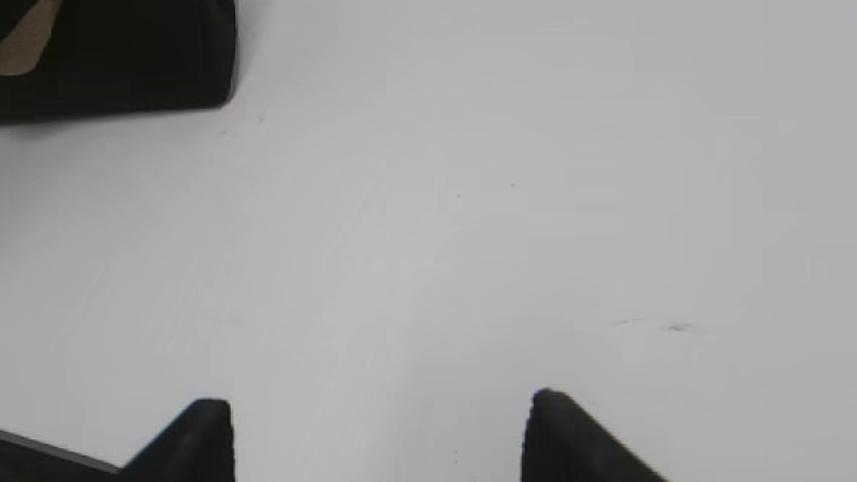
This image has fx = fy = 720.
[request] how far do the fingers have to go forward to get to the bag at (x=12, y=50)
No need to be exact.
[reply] 33cm or so.
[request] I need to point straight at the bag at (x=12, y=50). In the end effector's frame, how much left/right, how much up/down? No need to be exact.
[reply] It's 20cm left and 3cm up.
